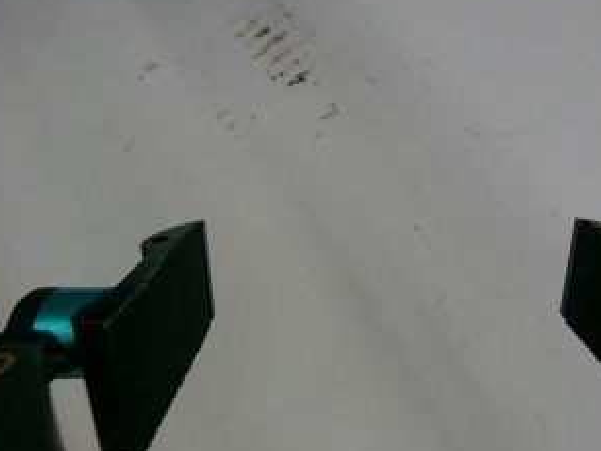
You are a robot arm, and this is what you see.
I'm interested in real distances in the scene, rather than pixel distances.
What's the straight distance from point (140, 331) over to point (337, 37)? A rough figure will do. Use a full sentence. Answer: The vector from point (140, 331) to point (337, 37) has a length of 27 cm.
How much further from the camera does point (337, 37) appear to be than point (134, 421)? A rough figure will do. Use a full sentence. Answer: From the viewpoint, point (337, 37) is farther than point (134, 421) by approximately 23 cm.
How much distance lies between point (265, 347) and point (5, 66), point to point? A rough figure will do. Use a full sentence. Answer: The distance from point (265, 347) to point (5, 66) is 27 cm.
Point (23, 244) — depth? A rough figure will do. Use a full sentence. Answer: The camera sees point (23, 244) at a depth of 30 cm.
